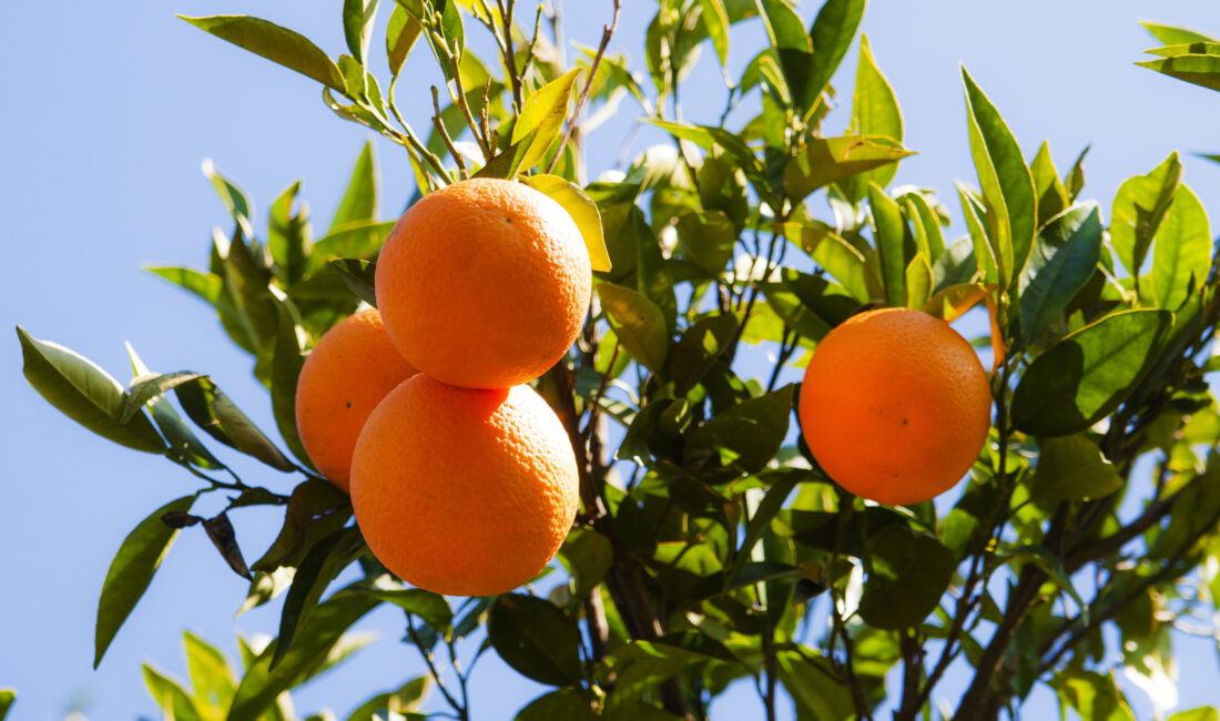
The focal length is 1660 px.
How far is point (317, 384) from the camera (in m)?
0.61
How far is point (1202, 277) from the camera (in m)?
0.69
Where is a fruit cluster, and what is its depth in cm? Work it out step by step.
Location: (454, 392)
Opposite edges: (428, 589), (484, 180)
Size in the image = √((484 - 428)² + (589 - 180)²) = 413 px
Physical size ≈ 13.5 cm
Depth = focal length × physical size / size in the image = 1660 × 13.5 / 413 = 54.3 cm
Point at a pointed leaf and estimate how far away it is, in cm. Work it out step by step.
Location: (1000, 182)
Opposite edges: (964, 68), (1020, 270)
Size in the image = √((1020 - 964)² + (270 - 68)²) = 210 px
Physical size ≈ 8.1 cm
Depth = focal length × physical size / size in the image = 1660 × 8.1 / 210 = 64.0 cm
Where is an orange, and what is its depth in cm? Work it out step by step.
Location: (464, 486)
Opposite edges: (354, 459), (573, 513)
Size in the image = √((573 - 354)² + (513 - 459)²) = 226 px
Physical size ≈ 7.4 cm
Depth = focal length × physical size / size in the image = 1660 × 7.4 / 226 = 54.4 cm
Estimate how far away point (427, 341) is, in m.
0.53
